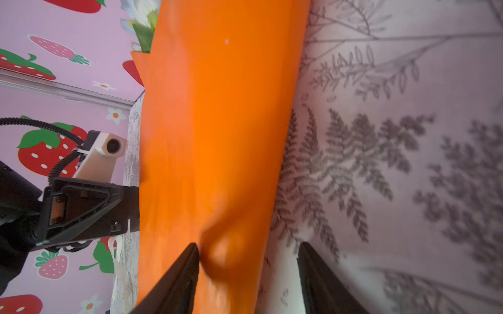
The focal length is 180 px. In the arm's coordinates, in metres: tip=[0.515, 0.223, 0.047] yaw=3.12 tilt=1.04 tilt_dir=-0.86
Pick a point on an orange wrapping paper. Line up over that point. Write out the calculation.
Orange wrapping paper: at (219, 68)
Going straight down, the gripper lands at: (251, 251)
Gap right in the picture ≈ 0.007 m (as if seen from straight overhead; perspective puts the point's pixel left of the landing spot)
Gap up in the picture ≈ 0.090 m
Picture right, in the arm's axes = (cos(yaw), sin(yaw)) = (cos(3.12), sin(3.12)) = (-1.000, 0.022)
Picture up, in the arm's axes = (-sin(yaw), cos(yaw)) = (-0.022, -1.000)
Move = gap right × picture right + gap up × picture up = 0.007 × (-1.000, 0.022) + 0.090 × (-0.022, -1.000) = (-0.009, -0.090) m
Goal = tip + move = (0.515, 0.223) + (-0.009, -0.090) = (0.506, 0.133) m
Length of the move = √((-0.009)² + (-0.090)²) = 0.090 m
Lined up before the move (within 0.02 m)? 0.090 ≥ 0.02, so no
